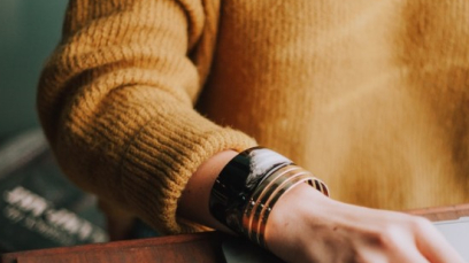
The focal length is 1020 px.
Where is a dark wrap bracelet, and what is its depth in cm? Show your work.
Pixel: (241, 184)
Edge pixels: (216, 218), (268, 149)
Size in pixels = sqrt((268 - 216)^2 + (218 - 149)^2) = 86 px
Actual size ≈ 5.6 cm
Depth = focal length * actual size / size in pixels = 1020 * 5.6 / 86 = 66.4 cm
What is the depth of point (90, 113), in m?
0.73
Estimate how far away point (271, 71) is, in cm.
84.0
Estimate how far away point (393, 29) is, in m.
0.88
